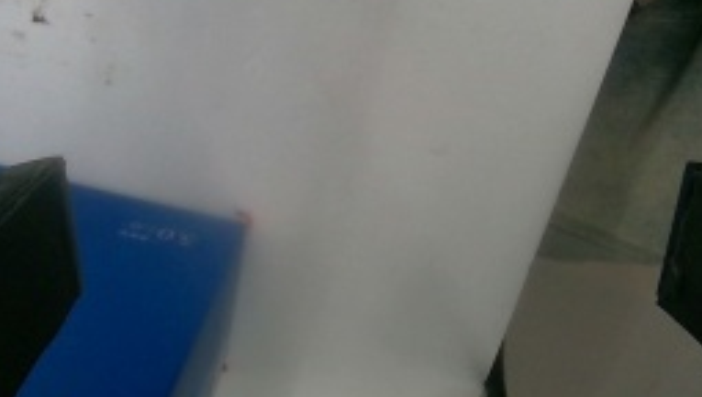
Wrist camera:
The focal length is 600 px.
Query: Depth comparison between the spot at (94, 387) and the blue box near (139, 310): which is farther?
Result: The more distant is the blue box near (139, 310).
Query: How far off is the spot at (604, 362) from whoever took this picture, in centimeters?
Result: 114.1 centimeters.
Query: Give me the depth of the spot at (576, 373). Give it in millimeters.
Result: Depth: 1150 millimeters.
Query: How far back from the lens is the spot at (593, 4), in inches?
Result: 10.0 inches.
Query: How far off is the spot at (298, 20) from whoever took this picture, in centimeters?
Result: Maybe 25.9 centimeters.
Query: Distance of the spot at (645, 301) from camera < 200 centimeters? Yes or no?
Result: yes
